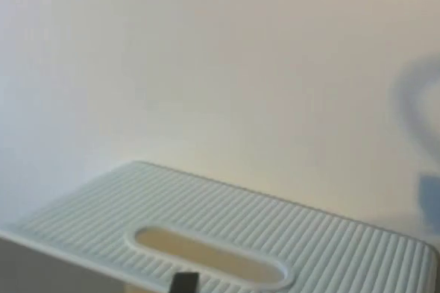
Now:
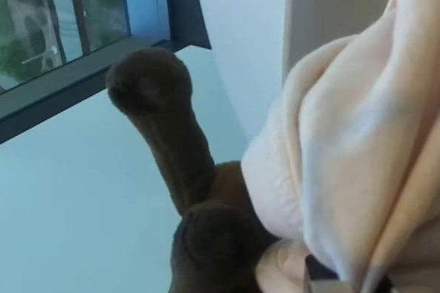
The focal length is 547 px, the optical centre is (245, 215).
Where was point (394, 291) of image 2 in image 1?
on the gripper
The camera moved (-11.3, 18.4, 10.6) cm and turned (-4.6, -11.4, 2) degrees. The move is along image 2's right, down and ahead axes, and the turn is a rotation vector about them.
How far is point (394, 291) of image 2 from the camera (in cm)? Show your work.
Same point in image 1: it moves with the camera, so can't triangulate
Depth by eye: about 13.9 cm
